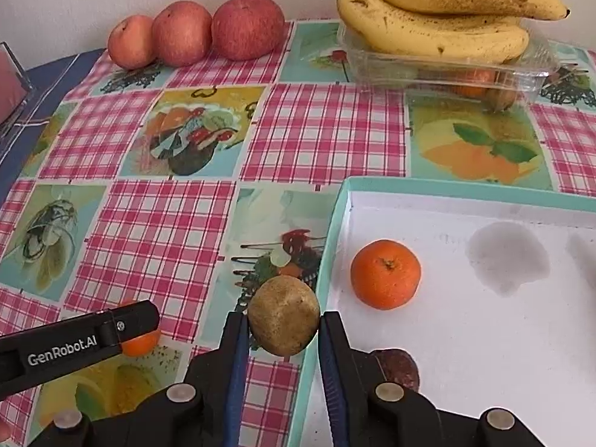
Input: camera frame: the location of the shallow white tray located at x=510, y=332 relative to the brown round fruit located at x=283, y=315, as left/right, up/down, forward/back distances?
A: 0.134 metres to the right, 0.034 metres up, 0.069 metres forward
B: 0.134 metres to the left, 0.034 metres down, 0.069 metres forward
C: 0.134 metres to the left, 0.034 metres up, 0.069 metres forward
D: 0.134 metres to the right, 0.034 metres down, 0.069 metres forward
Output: D
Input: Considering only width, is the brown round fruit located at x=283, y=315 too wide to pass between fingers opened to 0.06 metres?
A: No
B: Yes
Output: A
